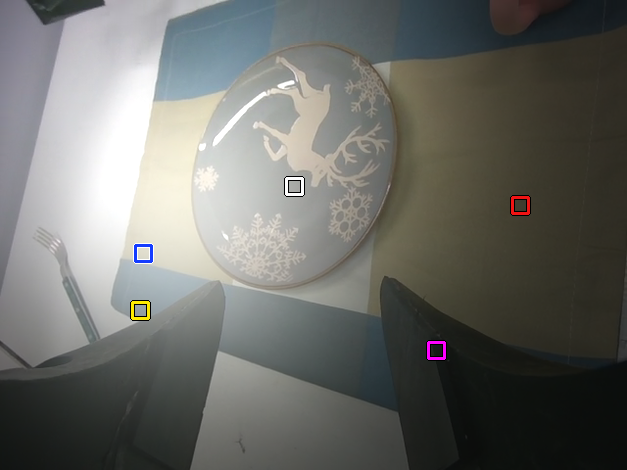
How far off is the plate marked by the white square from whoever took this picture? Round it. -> 13 inches
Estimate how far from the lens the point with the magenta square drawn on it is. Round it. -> 3 inches
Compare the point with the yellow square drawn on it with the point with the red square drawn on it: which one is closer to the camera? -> the point with the red square drawn on it
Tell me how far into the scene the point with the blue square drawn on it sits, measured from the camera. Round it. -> 17 inches
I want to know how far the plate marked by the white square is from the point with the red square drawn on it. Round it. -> 7 inches
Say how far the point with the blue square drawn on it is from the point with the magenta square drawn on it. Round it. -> 17 inches
